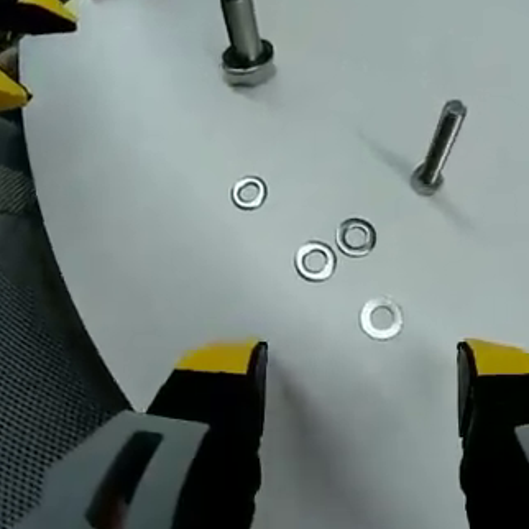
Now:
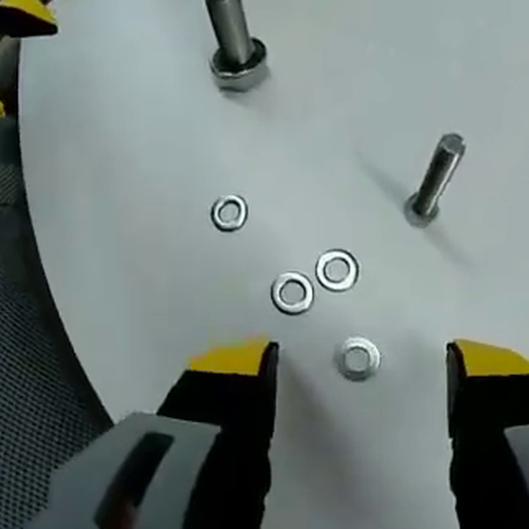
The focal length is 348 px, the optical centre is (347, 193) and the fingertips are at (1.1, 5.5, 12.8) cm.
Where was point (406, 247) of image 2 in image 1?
[415, 215]
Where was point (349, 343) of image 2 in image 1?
[372, 304]
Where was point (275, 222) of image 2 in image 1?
[292, 199]
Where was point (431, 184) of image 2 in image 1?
[436, 151]
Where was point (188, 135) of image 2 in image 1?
[202, 126]
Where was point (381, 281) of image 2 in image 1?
[396, 247]
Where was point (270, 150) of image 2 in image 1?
[282, 136]
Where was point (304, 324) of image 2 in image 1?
[328, 290]
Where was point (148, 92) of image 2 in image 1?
[159, 91]
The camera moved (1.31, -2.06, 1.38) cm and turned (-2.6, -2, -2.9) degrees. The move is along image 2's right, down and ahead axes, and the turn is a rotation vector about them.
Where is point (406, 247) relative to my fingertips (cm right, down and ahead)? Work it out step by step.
In image 1: (415, 215)
Lens distortion: small
Corrected for the turn = (415, 215) rotated by (2.6, 2, 2.9) degrees = (427, 203)
Shift in y = 203 - 247 = -44 px
Pixels from centre = 203 - 193 = 10 px
Depth = (focal length * move down - pixels from centre * move ahead) / shift = (348 * (-2.06) - 10 * 1.38) / (-44) = (-716.88 - 13.8) / (-44) = -730.68 / (-44) = 16.6 cm
Right of the camera = (x - centre x) * depth / focal length = (406 - 347) * 16.6 / 348 = 2.8 cm
Down from the camera = (y - centre y) * depth / focal length = (247 - 193) * 16.6 / 348 = 2.6 cm
Offset = (right, down, depth) - fingertips = (2.8, 2.6, 16.6) - (1.1, 5.5, 12.8) = (1.7, -2.9, 3.8) cm
Between the fingers? no
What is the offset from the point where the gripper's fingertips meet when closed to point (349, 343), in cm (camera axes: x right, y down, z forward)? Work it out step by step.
In image 1: (372, 304)
Lens distortion: too large to triangulate
Estimated depth: about 14.1 cm
Right of the camera: about 0.1 cm
Down from the camera: about 6.5 cm
Offset = (right, down, depth) - fingertips = (0.1, 6.5, 14.1) - (1.1, 5.5, 12.8) = (-1.0, 1.0, 1.3) cm
Between the fingers? maybe
